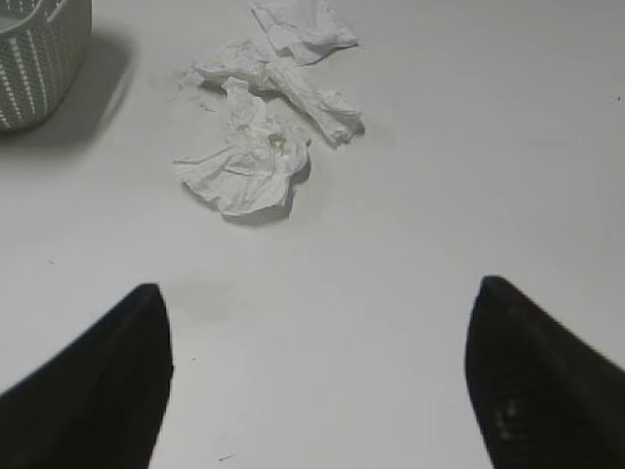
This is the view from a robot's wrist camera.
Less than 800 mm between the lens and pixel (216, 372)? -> yes
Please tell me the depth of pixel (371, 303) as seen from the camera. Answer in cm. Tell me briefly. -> From where the picture was taken, pixel (371, 303) is about 37.1 cm away.
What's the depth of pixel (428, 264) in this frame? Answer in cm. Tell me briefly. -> Pixel (428, 264) lies at roughly 38.8 cm from the camera.
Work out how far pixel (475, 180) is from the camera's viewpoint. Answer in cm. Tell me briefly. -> In camera coordinates, pixel (475, 180) has a depth of 42.8 cm.
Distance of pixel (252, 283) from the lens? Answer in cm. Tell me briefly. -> From the viewpoint of this photo, pixel (252, 283) is 37.9 cm away.
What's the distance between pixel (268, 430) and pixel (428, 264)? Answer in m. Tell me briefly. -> Going straight from pixel (268, 430) to pixel (428, 264) covers 0.139 m.
